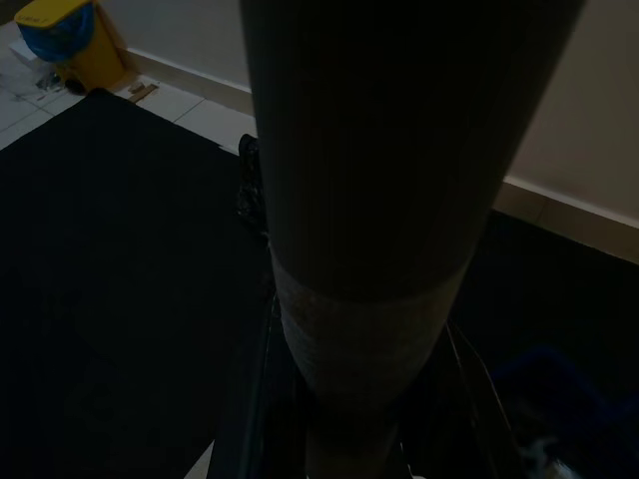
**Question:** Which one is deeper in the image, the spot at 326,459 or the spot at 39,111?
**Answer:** The spot at 39,111.

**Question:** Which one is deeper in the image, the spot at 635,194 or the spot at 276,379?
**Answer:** The spot at 635,194.

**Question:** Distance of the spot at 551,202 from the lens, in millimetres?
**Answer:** 791 millimetres.

